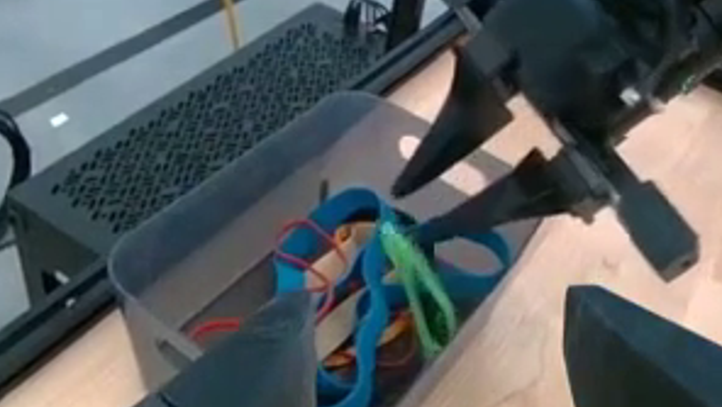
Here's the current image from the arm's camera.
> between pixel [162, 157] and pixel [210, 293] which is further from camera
pixel [162, 157]
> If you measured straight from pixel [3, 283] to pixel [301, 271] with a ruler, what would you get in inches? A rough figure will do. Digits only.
48
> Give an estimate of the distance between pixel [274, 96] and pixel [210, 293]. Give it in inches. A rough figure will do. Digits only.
25
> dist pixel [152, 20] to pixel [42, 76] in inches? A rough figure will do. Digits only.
15
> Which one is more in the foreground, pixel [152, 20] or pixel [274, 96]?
pixel [274, 96]
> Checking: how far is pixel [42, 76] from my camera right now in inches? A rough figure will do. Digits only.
76
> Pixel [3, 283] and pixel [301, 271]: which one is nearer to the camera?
pixel [301, 271]
